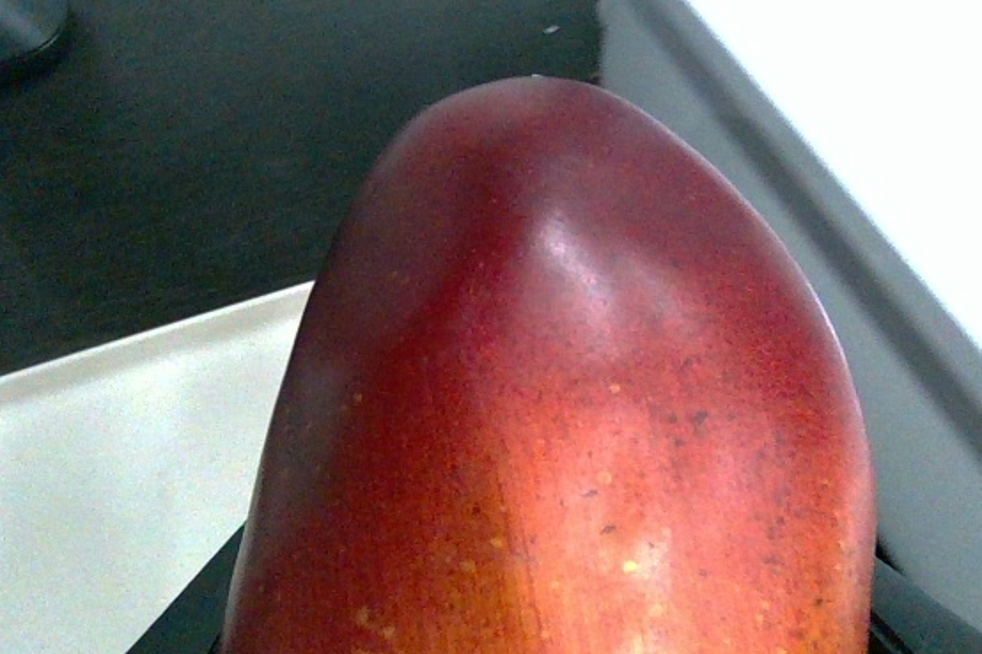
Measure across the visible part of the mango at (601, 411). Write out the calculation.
Actual span ≈ 5.7 cm
Edges: (275, 411), (860, 411)
Span in pixels = 860 - 275 = 585 px
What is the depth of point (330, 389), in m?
0.067
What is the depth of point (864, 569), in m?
0.063
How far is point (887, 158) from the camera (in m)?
0.158
